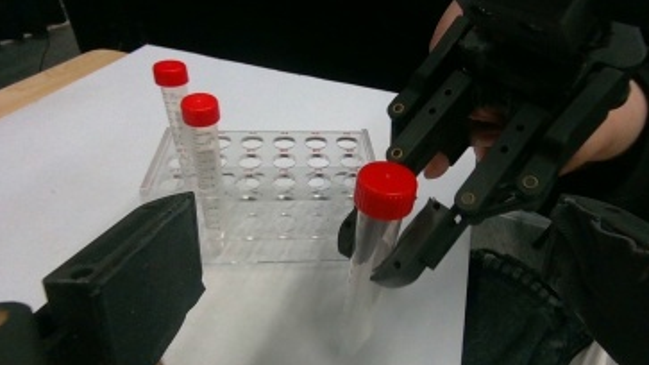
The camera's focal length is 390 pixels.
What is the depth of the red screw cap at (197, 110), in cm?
20.6
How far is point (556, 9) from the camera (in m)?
0.118
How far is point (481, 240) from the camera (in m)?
1.258
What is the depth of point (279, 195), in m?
0.254
